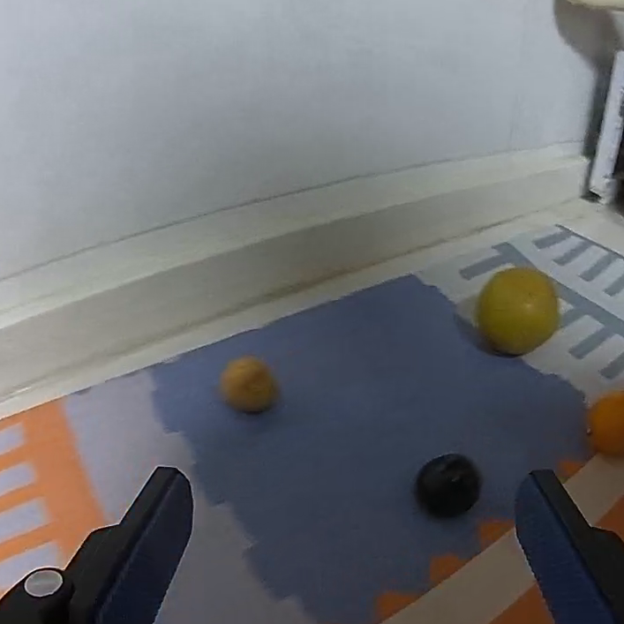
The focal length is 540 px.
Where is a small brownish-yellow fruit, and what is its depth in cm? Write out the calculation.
Position in the image: (249, 387)
Edge pixels: (232, 360), (261, 411)
Size in the image = √((261 - 232)² + (411 - 360)²) = 59 px
Real size ≈ 2.8 cm
Distance = focal length × real size / size in the image = 540 × 2.8 / 59 = 25.6 cm
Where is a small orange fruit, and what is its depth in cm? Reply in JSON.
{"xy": [621, 418], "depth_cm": 23.7}
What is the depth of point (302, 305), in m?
0.336
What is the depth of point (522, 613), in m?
0.180
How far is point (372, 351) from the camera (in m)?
0.305
